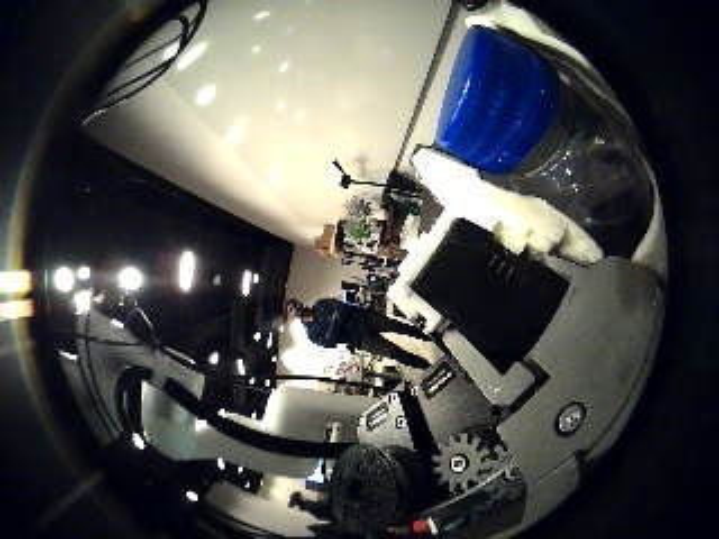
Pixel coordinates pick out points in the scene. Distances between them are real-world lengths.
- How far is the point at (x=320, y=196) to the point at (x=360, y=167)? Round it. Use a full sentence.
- Taking depth into account, the point at (x=320, y=196) and the point at (x=360, y=167) are 0.8 m apart.
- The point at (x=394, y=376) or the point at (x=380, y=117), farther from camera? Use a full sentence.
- Of the point at (x=394, y=376) and the point at (x=380, y=117), the more distant from the viewpoint is the point at (x=394, y=376).
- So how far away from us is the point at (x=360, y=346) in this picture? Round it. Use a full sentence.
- Relative to the camera, the point at (x=360, y=346) sits at a depth of 1.6 m.
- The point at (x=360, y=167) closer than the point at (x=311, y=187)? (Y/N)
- Y
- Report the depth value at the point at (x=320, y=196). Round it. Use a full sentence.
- The distance between the camera and the point at (x=320, y=196) comes out to 1.9 m.
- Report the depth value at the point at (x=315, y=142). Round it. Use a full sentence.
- The point at (x=315, y=142) has a depth from the camera of 1.0 m.
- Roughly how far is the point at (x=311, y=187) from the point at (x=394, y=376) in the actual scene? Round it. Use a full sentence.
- The 3D distance between the point at (x=311, y=187) and the point at (x=394, y=376) comes to 3.2 m.
